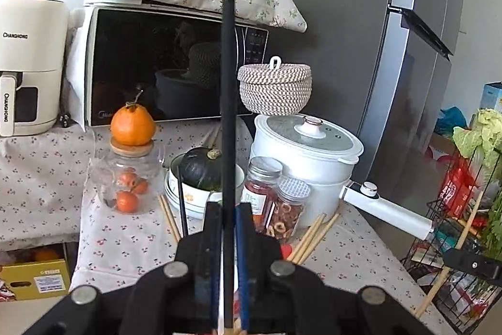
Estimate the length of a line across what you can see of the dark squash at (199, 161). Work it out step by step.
Physical size ≈ 8.3 cm
Opposite edges: (199, 189), (200, 147)
Size in pixels = √((200 - 199)² + (189 - 147)²) = 42 px
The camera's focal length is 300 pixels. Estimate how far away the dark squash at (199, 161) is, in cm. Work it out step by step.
Distance = focal length × physical size / size in pixels = 300 × 8.3 / 42 = 59.3 cm
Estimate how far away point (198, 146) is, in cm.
79.1
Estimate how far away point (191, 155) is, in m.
0.563
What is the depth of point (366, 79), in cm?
71.3
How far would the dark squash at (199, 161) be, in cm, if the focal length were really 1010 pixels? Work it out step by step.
Distance = focal length × physical size / size in pixels = 1010 × 8.3 / 42 = 199.6 cm
